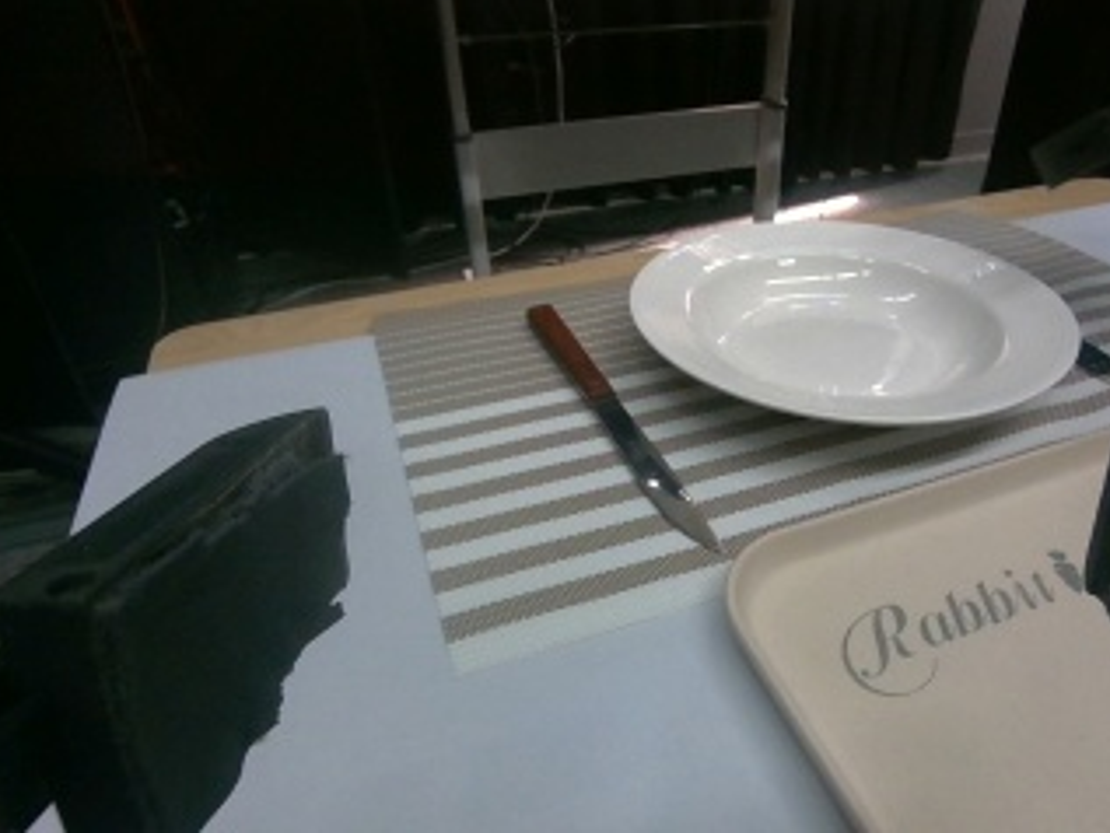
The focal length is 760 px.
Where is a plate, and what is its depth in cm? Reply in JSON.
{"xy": [863, 323], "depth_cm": 41.7}
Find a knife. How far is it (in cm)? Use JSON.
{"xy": [663, 488], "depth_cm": 31.2}
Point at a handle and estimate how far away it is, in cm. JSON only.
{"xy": [569, 355], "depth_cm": 38.9}
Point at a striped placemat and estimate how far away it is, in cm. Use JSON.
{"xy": [558, 561], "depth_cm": 28.0}
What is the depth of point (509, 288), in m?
0.518
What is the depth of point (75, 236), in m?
1.192
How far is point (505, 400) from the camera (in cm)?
37.0
